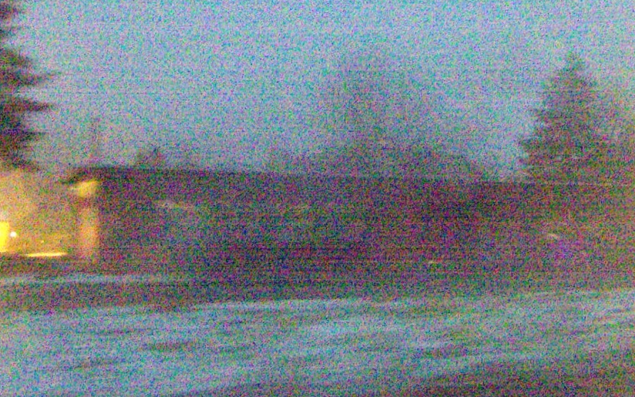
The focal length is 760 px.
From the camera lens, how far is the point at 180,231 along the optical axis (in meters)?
39.2

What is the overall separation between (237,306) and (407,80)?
32.2 metres

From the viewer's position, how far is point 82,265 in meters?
29.8

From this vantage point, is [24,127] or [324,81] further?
[324,81]

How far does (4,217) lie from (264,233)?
27.8 meters

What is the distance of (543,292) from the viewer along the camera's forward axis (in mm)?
18860

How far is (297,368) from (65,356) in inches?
121

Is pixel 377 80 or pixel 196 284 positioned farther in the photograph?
pixel 377 80

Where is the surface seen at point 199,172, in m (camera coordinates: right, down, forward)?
(-5.06, -1.05, 32.19)

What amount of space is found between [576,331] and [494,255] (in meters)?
29.2

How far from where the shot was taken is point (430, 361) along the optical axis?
7819 millimetres

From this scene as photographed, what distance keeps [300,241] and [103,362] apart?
111 ft

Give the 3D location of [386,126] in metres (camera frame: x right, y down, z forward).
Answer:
(4.15, -4.16, 46.57)

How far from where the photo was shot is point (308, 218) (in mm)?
34846

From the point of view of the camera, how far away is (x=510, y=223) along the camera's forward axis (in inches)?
1546

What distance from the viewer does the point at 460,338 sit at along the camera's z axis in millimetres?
9963

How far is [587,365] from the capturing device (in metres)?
7.73

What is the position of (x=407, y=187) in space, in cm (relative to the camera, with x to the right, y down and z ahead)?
(424, -48, 3647)

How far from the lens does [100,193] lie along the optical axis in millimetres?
30600

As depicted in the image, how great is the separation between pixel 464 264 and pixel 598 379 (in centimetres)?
3345

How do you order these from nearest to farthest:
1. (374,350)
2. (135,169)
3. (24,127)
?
(374,350) < (24,127) < (135,169)

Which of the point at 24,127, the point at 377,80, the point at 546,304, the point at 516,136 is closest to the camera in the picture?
the point at 546,304

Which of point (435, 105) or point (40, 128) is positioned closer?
point (40, 128)
